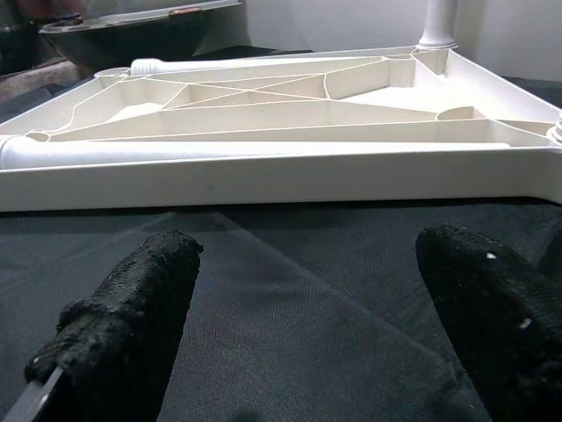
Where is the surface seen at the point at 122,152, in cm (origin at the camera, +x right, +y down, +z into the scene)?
(-11.0, -3.9, 23.7)

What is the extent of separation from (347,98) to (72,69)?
773 millimetres

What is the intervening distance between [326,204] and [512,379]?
0.166 meters

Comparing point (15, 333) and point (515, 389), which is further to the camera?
point (15, 333)

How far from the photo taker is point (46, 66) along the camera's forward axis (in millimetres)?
845

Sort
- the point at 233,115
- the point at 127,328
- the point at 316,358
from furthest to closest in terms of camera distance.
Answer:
the point at 233,115 → the point at 316,358 → the point at 127,328

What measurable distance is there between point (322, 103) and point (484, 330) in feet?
0.780

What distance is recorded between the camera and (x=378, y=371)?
131mm

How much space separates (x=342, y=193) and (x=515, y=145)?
110 millimetres

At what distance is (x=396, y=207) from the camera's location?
0.214 meters

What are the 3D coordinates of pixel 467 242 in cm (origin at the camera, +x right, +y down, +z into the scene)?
(4.1, 0.7, 7.9)

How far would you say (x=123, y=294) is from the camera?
64mm

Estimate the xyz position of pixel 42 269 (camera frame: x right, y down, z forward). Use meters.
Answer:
(-0.136, 0.033, 0.195)

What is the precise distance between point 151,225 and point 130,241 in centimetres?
1.7

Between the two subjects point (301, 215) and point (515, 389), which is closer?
point (515, 389)

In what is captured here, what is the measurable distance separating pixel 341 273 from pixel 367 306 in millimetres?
23

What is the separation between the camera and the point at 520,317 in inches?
2.37

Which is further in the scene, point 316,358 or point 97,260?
point 97,260

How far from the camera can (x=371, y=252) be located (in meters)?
0.184

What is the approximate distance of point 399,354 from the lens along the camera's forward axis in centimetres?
13.6

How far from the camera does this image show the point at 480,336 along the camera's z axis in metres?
0.071

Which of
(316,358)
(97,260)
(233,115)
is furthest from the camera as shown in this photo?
(233,115)

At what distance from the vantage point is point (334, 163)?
204 mm
